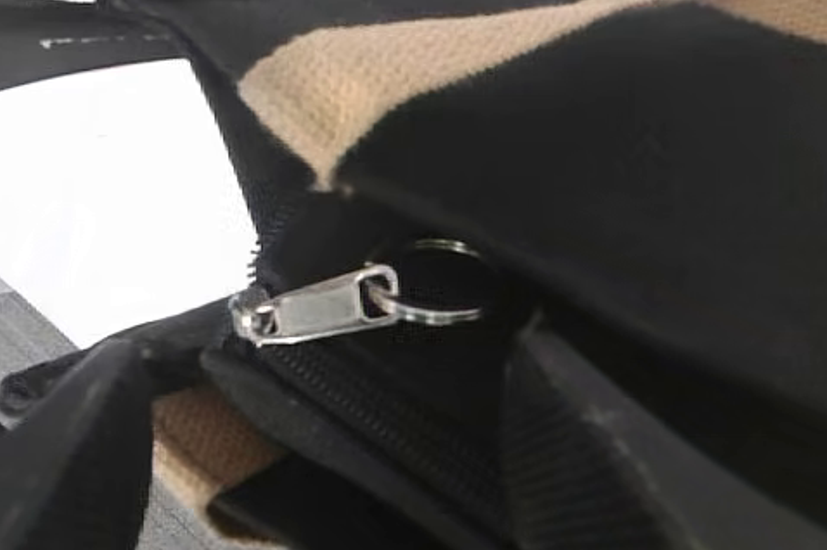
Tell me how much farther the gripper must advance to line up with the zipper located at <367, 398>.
about 0.012 metres
